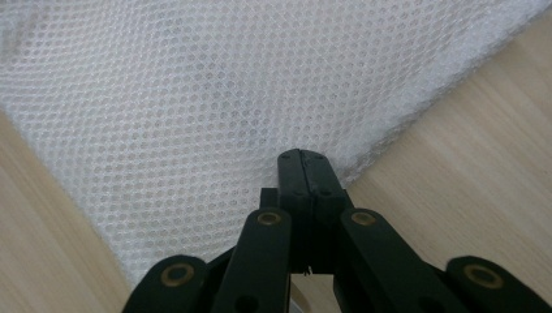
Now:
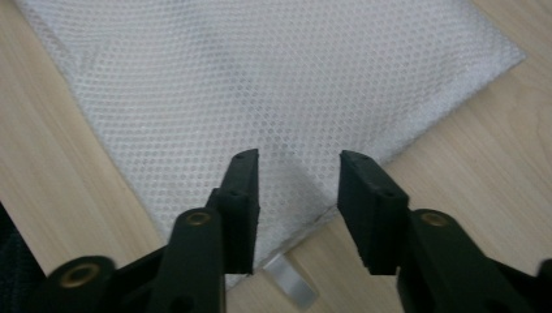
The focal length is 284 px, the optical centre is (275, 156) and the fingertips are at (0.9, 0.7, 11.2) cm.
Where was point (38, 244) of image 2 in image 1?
[7, 311]
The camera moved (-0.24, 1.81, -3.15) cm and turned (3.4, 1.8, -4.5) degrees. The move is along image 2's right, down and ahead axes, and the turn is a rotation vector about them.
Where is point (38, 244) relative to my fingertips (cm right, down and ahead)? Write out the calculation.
Match in image 1: (7, 311)
Lens distortion: small
With the camera's turn undone = (7, 311) rotated by (-3.4, -1.8, 4.5) degrees = (-33, 315)
Shift in x = -33 − 38 = -71 px
Pixels from centre = -33 − 275 = -308 px
Depth = (focal length × move right − pixels from centre × move ahead) ÷ shift = (284 × (-0.24) − (-308) × (-3.15)) ÷ (-71) = (-68.16 − 970.2) ÷ (-71) = -1038.36 ÷ (-71) = 14.6 cm
Right of the camera = (x − centre x) × depth ÷ focal length = (38 − 275) × 14.6 ÷ 284 = -12.2 cm
Down from the camera = (y − centre y) × depth ÷ focal length = (244 − 156) × 14.6 ÷ 284 = 4.5 cm
Offset = (right, down, depth) − fingertips = (-12.2, 4.5, 14.6) − (0.9, 0.7, 11.2) = (-13.1, 3.8, 3.4) cm
Would the fingertips close on that exact spot? no
